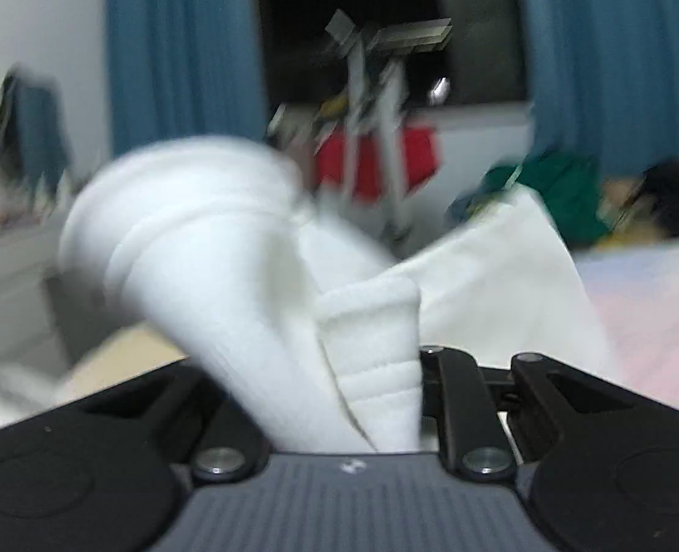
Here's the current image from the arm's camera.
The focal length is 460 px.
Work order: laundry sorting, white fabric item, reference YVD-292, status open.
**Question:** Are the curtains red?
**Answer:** No, they're blue.

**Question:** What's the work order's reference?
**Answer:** YVD-292

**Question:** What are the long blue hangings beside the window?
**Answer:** Curtains

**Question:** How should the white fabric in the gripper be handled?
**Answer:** Hold it firmly but gently, and keep its loose ends from snagging on the gripper's moving parts.

**Question:** How far is the spot at (x=373, y=98) to the spot at (x=278, y=89)?
**Answer:** Roughly 1.06 meters

**Question:** Measure how far the spot at (x=354, y=2) and the spot at (x=462, y=83) are from each other.
**Answer:** Roughly 0.66 meters

**Question:** Can you tell how far the spot at (x=373, y=98) is from the camera?
**Answer:** Roughly 1.23 meters

**Question:** Please give distance of the spot at (x=626, y=66) from the spot at (x=331, y=162).
**Answer:** Roughly 1.24 meters

